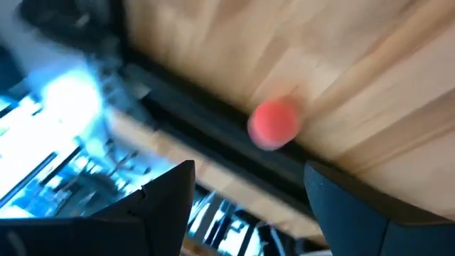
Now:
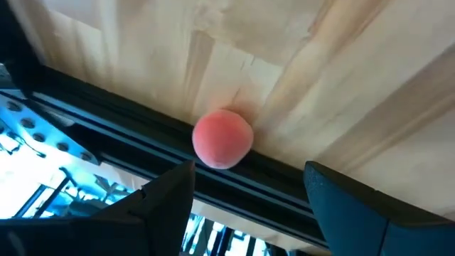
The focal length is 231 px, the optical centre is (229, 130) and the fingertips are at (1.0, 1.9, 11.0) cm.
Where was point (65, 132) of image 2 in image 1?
[136, 101]
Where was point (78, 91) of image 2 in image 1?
[154, 69]
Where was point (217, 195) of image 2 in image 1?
[254, 171]
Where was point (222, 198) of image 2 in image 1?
[258, 174]
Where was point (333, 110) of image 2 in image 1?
[372, 112]
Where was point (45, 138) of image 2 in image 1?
[116, 102]
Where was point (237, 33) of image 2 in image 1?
[311, 42]
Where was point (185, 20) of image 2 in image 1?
[271, 28]
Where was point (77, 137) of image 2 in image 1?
[145, 107]
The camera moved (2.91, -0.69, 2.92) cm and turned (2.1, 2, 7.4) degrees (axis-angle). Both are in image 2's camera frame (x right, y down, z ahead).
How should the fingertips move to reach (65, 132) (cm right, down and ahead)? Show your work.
Match in image 1: (136, 101)
Lens distortion: small
With the camera's turn undone = (136, 101) rotated by (-2.1, -2, -7.4) degrees = (124, 122)
Disparity in x = 124 - 65 = 59 px
Pixels from centre = 124 - 229 = -105 px
Depth = (focal length * move right - pixels from centre * move ahead) / disparity = (231 * 2.91 - (-105) * 2.92) / 59 = (672.21 - (-306.6)) / 59 = 978.81 / 59 = 16.6 cm
Right of the camera ≈ -12.0 cm
Down from the camera ≈ 0.2 cm
Offset = (right, down, depth) - fingertips = (-12.0, 0.2, 16.6) - (1.0, 1.9, 11.0) = (-13.0, -1.7, 5.6) cm
Between the fingers? no
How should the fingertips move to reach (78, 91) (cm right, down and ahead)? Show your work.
Match in image 1: (154, 69)
Lens distortion: small
With the camera's turn undone = (154, 69) rotated by (-2.1, -2, -7.4) degrees = (139, 88)
Disparity in x = 139 - 78 = 61 px
Pixels from centre = 139 - 229 = -90 px
Depth = (focal length * move right - pixels from centre * move ahead) / disparity = (231 * 2.91 - (-90) * 2.92) / 61 = (672.21 - (-262.8)) / 61 = 935.01 / 61 = 15.3 cm
Right of the camera = (x - centre x) * depth / focal length = (78 - 229) * 15.3 / 231 = -10.0 cm
Down from the camera = (y - centre y) * depth / focal length = (91 - 130) * 15.3 / 231 = -2.6 cm
Offset = (right, down, depth) - fingertips = (-10.0, -2.6, 15.3) - (1.0, 1.9, 11.0) = (-11.0, -4.5, 4.3) cm
Between the fingers? no
